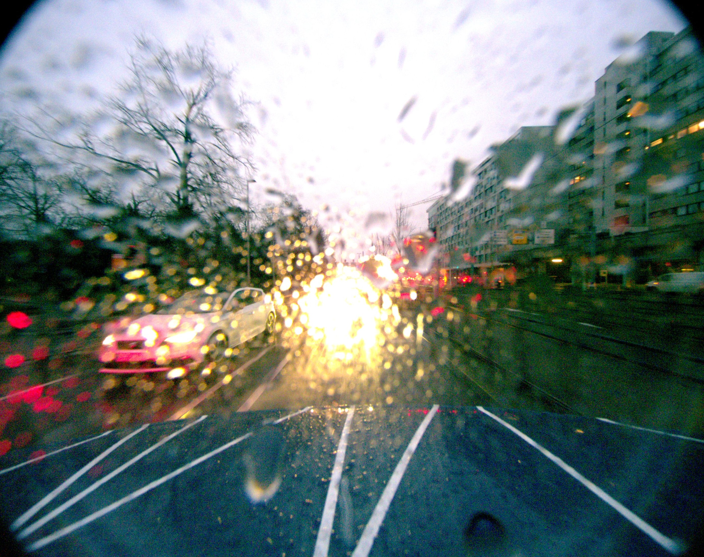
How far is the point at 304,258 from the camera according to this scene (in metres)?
45.6

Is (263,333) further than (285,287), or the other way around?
(285,287)

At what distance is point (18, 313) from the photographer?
13416 millimetres

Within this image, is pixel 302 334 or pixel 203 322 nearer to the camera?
pixel 203 322

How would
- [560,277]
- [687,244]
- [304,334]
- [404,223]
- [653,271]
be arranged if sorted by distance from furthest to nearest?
[560,277], [653,271], [687,244], [404,223], [304,334]

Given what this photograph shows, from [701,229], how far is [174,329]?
42320mm

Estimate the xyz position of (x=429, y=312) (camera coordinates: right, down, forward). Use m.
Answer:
(3.33, 1.37, 10.76)

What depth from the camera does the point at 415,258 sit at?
2231 inches

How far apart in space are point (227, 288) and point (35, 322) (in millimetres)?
9158

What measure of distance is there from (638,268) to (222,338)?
194 feet

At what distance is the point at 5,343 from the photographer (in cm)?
733

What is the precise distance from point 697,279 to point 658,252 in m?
12.2

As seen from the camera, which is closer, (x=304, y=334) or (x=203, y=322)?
(x=203, y=322)

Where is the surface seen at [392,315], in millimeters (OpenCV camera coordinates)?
(1654, 1423, 10383)

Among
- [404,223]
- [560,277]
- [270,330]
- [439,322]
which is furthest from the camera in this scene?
[560,277]

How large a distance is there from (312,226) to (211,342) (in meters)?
36.5

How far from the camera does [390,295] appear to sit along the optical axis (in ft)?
63.9

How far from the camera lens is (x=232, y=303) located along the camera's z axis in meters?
5.63

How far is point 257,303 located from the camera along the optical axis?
6448mm

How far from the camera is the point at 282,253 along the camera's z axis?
999 inches

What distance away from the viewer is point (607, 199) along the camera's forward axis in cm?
4311

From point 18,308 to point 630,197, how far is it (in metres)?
72.5

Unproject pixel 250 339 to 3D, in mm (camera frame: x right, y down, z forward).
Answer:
(-2452, 1387, 5876)
